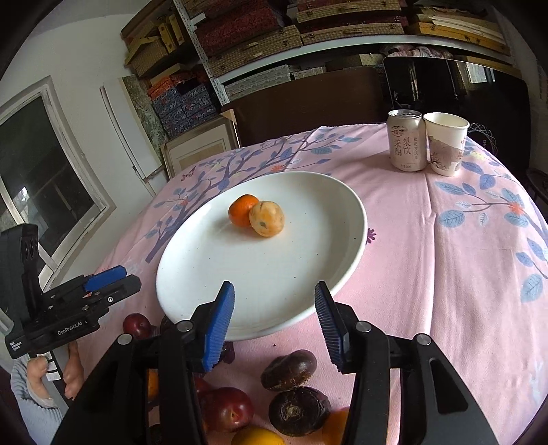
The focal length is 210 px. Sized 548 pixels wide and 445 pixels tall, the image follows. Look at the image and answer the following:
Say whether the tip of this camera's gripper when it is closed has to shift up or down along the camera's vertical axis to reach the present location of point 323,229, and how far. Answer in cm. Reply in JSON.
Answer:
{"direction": "up", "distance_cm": 4.2}

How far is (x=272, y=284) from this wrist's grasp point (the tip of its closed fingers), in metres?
0.080

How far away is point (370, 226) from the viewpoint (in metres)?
0.225

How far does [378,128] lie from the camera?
0.412m

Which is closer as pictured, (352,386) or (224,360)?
(352,386)

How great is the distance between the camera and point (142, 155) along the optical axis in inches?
48.18

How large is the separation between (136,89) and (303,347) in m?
1.806

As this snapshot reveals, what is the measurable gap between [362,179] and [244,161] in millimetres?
310

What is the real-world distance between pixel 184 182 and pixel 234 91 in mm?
826

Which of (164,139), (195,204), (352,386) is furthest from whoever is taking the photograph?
(164,139)

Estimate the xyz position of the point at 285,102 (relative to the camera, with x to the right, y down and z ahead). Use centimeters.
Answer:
(5.1, -69.9, 96.7)

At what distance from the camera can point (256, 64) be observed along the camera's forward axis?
85.7cm

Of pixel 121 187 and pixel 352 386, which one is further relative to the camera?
pixel 121 187

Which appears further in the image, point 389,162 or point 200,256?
point 389,162

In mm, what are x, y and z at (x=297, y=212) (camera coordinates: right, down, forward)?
(28, -28, 278)

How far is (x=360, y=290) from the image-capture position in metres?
0.176

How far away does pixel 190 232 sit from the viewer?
0.301 m

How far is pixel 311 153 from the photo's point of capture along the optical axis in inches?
16.32

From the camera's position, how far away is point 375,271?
18.3 cm

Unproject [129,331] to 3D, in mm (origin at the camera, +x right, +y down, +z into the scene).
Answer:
(-173, 117, 186)

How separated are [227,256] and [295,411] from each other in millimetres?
197

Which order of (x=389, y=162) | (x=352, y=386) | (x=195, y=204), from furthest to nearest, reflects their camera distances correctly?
(x=195, y=204) > (x=389, y=162) > (x=352, y=386)

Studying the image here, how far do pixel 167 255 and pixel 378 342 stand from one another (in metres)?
0.270

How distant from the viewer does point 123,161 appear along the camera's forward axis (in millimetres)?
1102

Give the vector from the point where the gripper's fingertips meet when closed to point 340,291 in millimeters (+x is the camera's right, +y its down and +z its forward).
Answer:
(58, 17, 54)

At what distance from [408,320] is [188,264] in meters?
0.264

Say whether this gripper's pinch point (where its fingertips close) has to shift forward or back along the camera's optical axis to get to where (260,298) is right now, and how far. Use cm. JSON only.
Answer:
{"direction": "forward", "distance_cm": 6.9}
